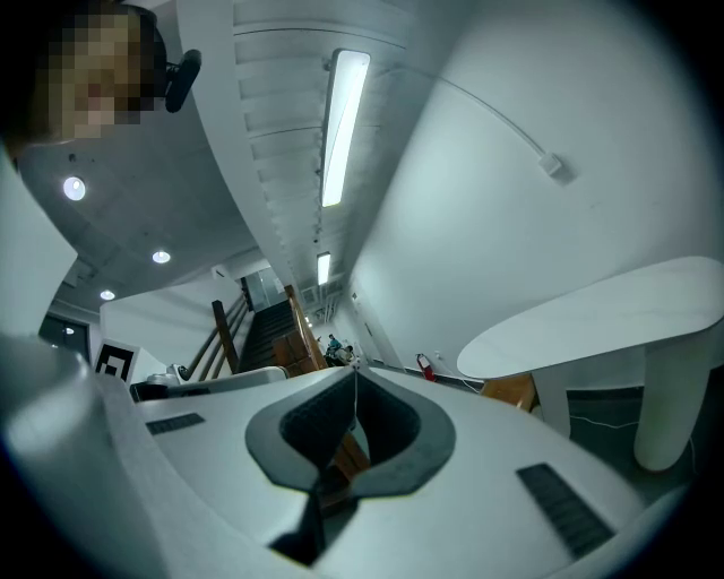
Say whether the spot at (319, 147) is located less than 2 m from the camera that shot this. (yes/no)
Yes
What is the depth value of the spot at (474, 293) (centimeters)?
112.3 cm
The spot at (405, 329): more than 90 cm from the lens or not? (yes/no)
Yes
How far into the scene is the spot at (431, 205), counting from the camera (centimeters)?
116.7 cm
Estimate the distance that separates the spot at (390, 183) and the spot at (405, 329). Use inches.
71.9 in
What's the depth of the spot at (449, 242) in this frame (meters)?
1.167 m
